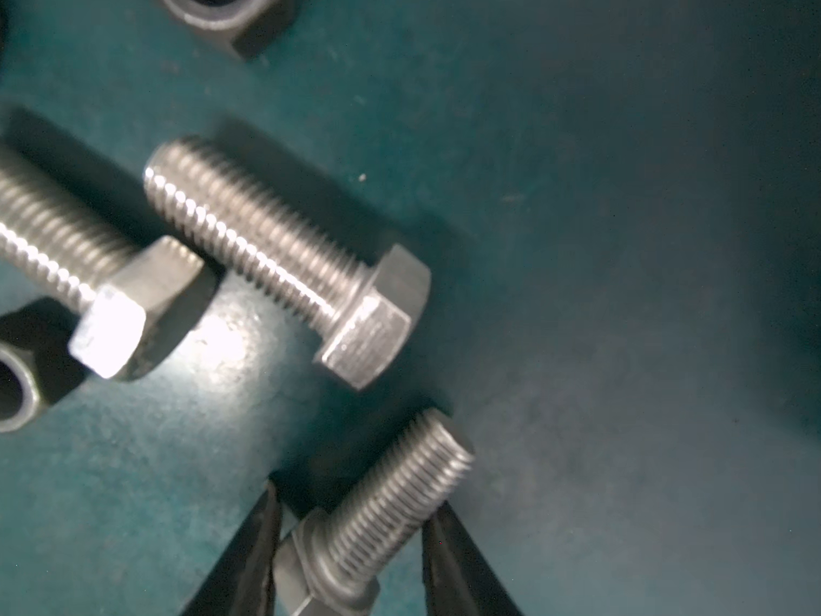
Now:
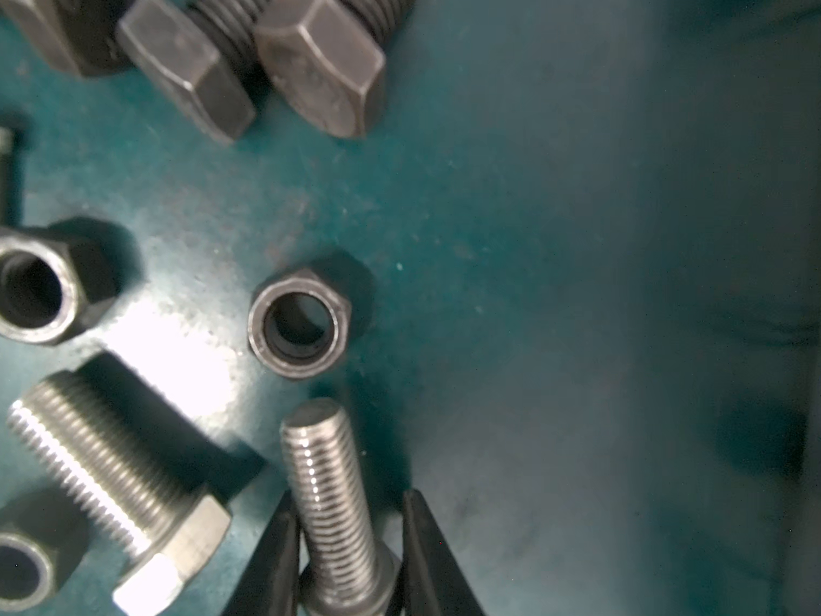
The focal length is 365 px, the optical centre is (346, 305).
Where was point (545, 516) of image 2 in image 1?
[640, 209]
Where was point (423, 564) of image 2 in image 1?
on the gripper
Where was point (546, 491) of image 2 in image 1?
[636, 169]
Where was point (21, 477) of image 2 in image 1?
out of view
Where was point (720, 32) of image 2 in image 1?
out of view
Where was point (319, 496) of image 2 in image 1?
moved
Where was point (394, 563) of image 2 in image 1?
on the gripper
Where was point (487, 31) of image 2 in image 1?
out of view
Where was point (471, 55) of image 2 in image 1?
out of view
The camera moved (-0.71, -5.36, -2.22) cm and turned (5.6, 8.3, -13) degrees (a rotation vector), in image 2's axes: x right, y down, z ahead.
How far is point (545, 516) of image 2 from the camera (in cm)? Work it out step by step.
In image 1: (640, 209)
Lens distortion: small, but non-square pixels can throw off triangulation
Depth ≈ 10.2 cm
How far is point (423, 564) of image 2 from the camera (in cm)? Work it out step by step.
In image 1: it moves with the camera, so can't triangulate
Depth ≈ 6.5 cm
